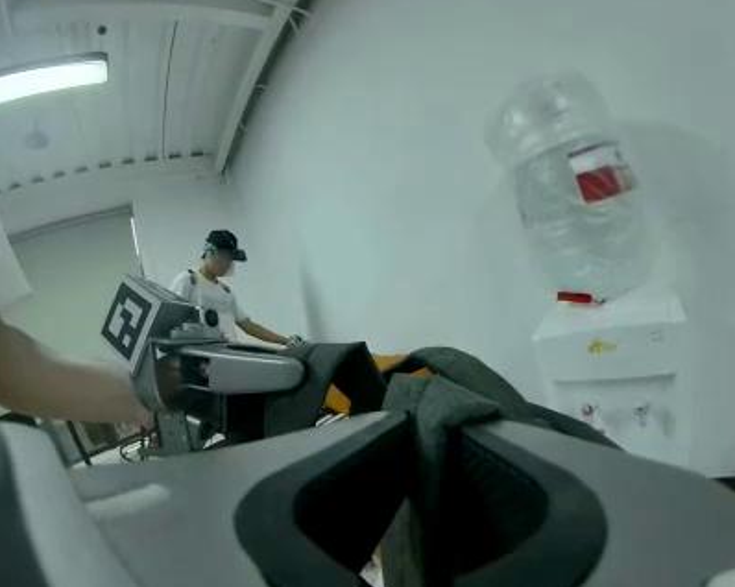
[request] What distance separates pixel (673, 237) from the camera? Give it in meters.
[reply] 0.414 metres
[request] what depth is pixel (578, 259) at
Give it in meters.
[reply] 0.419 metres
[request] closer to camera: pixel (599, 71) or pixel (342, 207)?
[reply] pixel (599, 71)
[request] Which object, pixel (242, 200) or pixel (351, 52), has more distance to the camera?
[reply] pixel (242, 200)
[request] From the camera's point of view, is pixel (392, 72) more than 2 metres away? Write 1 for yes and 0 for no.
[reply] 0
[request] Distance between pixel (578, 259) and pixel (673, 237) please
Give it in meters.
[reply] 0.341 metres
